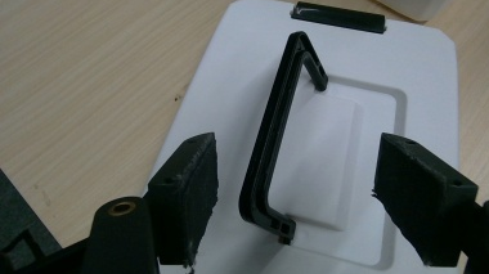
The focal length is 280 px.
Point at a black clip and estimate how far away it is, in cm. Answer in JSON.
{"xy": [337, 17], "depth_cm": 20.6}
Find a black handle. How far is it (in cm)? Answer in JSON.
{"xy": [274, 147], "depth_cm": 13.0}
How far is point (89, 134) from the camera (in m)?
0.208
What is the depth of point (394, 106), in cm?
18.2
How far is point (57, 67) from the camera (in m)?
0.235
